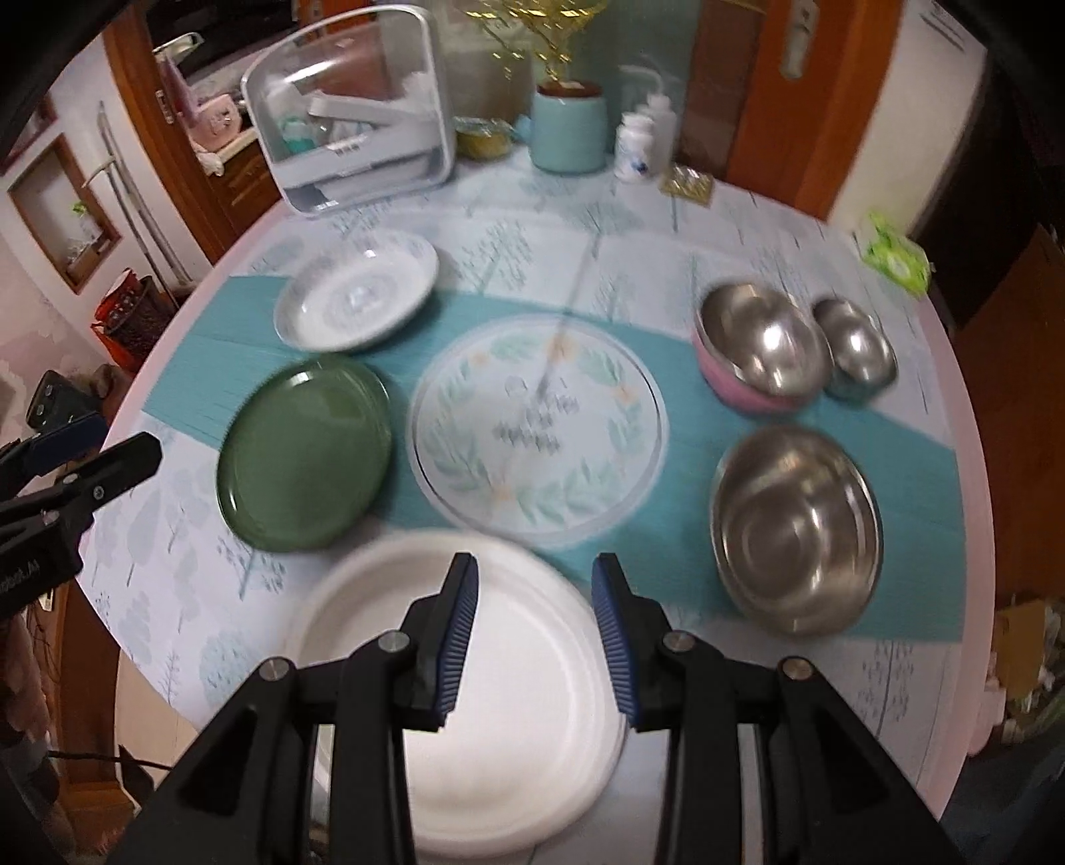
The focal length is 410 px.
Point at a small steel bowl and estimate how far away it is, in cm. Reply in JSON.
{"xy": [854, 346], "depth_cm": 29.8}
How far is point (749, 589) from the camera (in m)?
0.247
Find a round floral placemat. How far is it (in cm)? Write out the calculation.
Pixel: (536, 426)
Opposite edges: (415, 392), (663, 466)
Apparent span = sqrt((663 - 415)**2 + (466 - 392)**2) = 259 px
Real span ~ 20.5 cm
Distance from the camera = focal length * real span / apparent span = 410 * 20.5 / 259 = 32.5 cm
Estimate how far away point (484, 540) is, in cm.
25.4
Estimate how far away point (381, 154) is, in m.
0.379
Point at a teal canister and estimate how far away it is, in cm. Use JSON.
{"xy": [570, 126], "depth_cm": 39.9}
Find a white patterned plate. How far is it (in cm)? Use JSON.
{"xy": [355, 299], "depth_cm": 36.5}
